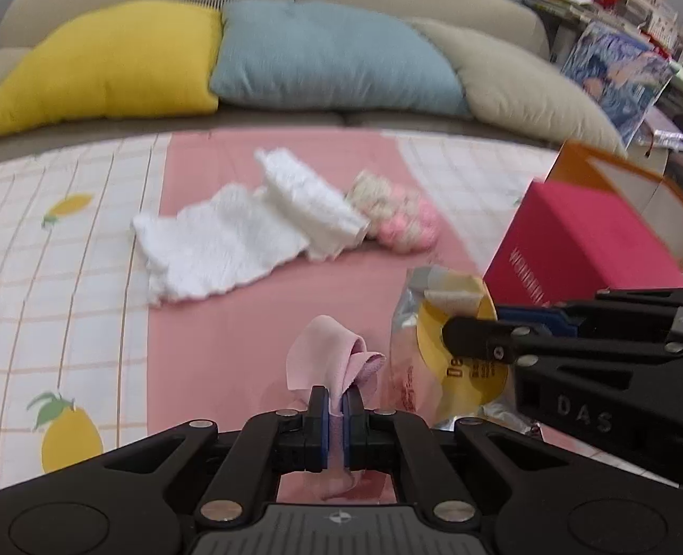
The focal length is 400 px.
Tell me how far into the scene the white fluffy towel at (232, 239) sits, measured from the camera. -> 33.0cm
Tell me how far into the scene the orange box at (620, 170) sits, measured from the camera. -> 40.0cm
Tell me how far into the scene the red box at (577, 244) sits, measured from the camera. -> 22.0cm
